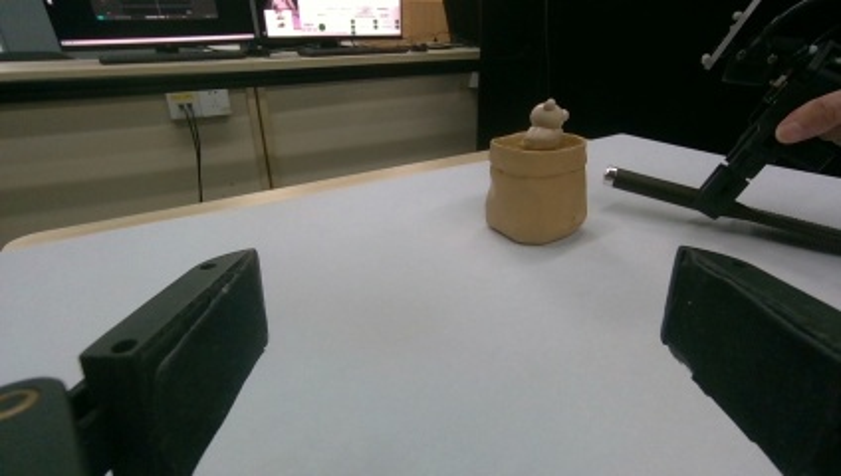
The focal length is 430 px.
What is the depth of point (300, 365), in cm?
22.8
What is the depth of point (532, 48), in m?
1.42
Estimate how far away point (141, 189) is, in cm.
130.8
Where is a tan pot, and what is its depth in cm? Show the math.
Position in the image: (536, 203)
Opposite edges: (490, 188), (586, 188)
Apparent size = 586 − 490 = 96 px
Physical size ≈ 7.7 cm
Distance from the camera = focal length × physical size ÷ apparent size = 430 × 7.7 ÷ 96 = 34.5 cm
